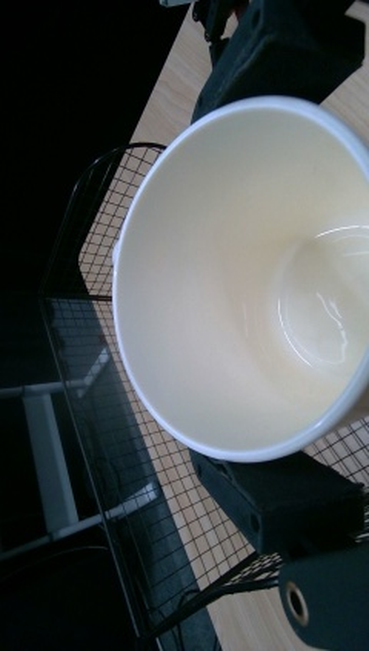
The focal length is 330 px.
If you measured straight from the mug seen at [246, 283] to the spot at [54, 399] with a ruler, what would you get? 2.13 meters
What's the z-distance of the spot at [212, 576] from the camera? 0.39 meters
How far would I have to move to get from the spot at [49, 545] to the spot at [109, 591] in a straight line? 0.35 meters
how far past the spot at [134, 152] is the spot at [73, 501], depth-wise 1.14 meters
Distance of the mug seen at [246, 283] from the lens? 0.13 meters
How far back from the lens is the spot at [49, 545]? 1.53 meters
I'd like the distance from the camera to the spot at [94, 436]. 2.01 meters
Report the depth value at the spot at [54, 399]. 2.04 meters
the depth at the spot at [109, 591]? 1.40 meters
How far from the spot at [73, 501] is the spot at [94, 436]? 0.40 meters
